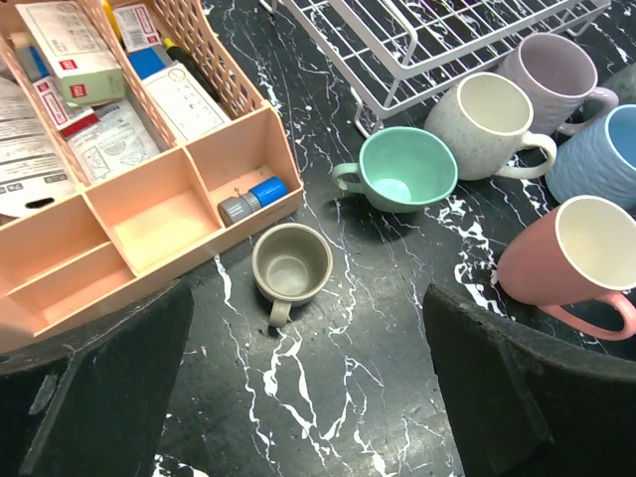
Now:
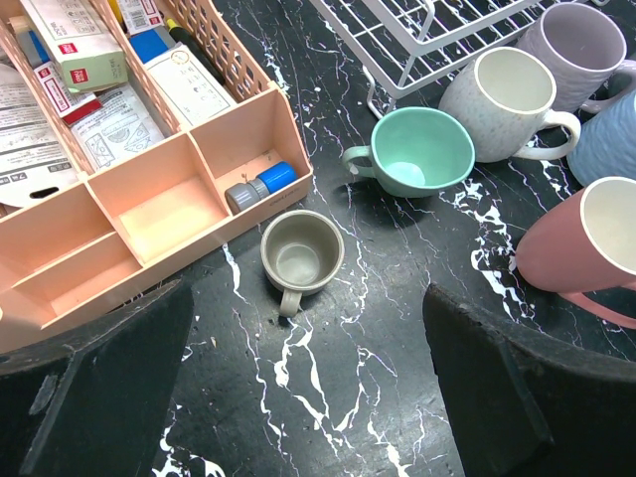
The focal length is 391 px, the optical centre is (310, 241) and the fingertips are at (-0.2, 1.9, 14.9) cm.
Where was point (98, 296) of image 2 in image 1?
[91, 305]
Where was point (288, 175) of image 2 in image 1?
[279, 189]
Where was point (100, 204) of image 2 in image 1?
[97, 214]
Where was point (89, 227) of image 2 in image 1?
[84, 237]
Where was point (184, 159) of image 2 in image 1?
[179, 172]
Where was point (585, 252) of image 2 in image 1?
[561, 267]
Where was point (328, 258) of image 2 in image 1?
[317, 270]
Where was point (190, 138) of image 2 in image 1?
[185, 153]
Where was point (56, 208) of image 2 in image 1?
[52, 218]
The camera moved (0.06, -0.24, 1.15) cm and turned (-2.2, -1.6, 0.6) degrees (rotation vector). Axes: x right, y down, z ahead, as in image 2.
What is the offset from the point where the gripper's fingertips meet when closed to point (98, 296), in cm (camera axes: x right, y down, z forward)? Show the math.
Match in image 1: (91, 305)
Lens distortion: small, but the parallax is too slight for a reliable depth
Depth by eye ≈ 29.1 cm
Right of the camera ≈ -16.0 cm
Down from the camera ≈ 4.2 cm
From the fingertips = (right, down, depth) − fingertips = (-16.0, 4.2, 29.1) − (-0.2, 1.9, 14.9) = (-15.8, 2.3, 14.2) cm
Between the fingers? no
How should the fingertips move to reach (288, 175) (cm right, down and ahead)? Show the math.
Match in image 1: (279, 189)
Lens distortion: small
With the camera's turn undone = (279, 189) rotated by (2.2, 1.6, -0.6) degrees = (289, 174)
Parallax in x = 289 − 288 = 1 px, too small to triangulate
Depth by eye ≈ 35.4 cm
Right of the camera = (x − centre x) × depth / focal length = (288 − 310) × 35.4 / 391 = -2.0 cm
Down from the camera = (y − centre y) × depth / focal length = (175 − 241) × 35.4 / 391 = -6.0 cm
From the fingertips = (right, down, depth) − fingertips = (-2.0, -6.0, 35.4) − (-0.2, 1.9, 14.9) = (-1.8, -7.9, 20.5) cm
Between the fingers? no
